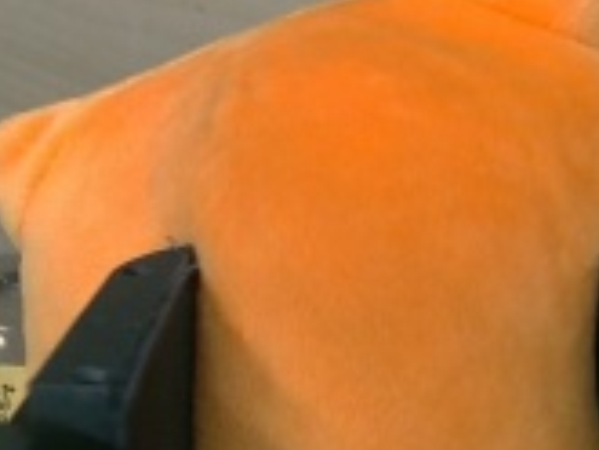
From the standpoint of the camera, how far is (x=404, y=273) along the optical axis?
95mm

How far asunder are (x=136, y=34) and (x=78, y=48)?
0.068ft

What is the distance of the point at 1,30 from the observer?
28.2 cm

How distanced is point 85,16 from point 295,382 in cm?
22.2

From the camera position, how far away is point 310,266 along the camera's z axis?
95mm

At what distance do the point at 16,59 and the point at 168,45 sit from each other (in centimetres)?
5.5

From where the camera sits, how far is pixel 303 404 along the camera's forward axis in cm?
8.9

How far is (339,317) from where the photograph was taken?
0.303 ft

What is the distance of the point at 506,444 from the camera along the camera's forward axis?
9.0 centimetres

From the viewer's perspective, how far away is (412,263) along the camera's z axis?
95 mm

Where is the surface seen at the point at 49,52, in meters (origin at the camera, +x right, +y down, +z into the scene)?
(-0.085, -0.059, 0.275)

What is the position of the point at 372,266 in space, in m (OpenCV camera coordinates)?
(0.009, 0.005, 0.095)

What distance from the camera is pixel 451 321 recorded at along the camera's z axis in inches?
3.67

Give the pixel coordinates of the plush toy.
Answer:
[379, 183]

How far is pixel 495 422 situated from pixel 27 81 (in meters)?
0.227
